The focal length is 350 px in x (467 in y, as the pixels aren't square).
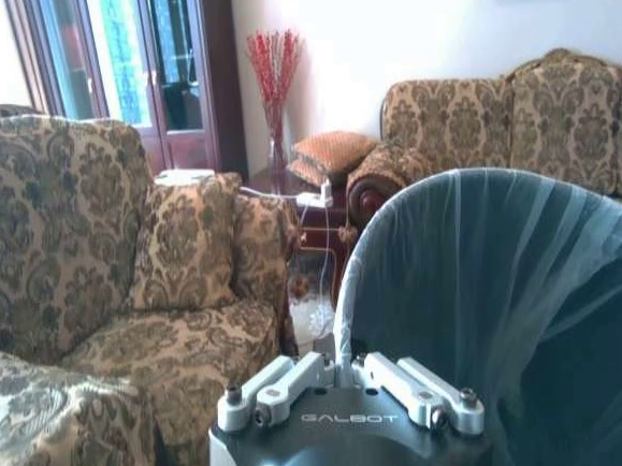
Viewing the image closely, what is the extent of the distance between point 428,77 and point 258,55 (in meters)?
1.190

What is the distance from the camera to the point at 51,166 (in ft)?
3.915

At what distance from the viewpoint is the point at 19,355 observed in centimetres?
103.3

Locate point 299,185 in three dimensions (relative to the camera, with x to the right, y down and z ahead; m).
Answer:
(-0.078, -0.241, 2.339)

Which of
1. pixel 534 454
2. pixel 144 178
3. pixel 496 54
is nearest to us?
pixel 534 454

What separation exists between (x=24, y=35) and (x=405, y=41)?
2892 mm

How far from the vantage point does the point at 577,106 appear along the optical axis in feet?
6.348

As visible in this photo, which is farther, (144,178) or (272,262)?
(144,178)

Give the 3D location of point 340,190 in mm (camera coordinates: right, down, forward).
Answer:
(177, -197, 2138)

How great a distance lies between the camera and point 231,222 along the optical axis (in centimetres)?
137.8

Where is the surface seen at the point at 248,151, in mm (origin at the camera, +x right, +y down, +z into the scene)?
(-522, -513, 2951)

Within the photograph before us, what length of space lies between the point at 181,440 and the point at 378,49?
2.232 m

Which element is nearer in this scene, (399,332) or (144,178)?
(399,332)

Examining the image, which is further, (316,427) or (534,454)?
(534,454)

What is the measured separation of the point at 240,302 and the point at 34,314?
0.627 metres

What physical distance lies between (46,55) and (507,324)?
3603mm

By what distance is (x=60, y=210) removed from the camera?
1.195 metres

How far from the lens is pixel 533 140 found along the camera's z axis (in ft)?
6.629

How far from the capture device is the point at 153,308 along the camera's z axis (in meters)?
1.322

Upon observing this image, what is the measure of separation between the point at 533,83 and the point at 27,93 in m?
3.649

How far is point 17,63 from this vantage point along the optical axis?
276.4cm

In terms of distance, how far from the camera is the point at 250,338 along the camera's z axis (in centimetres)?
116.2

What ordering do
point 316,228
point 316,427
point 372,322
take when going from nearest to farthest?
1. point 316,427
2. point 372,322
3. point 316,228
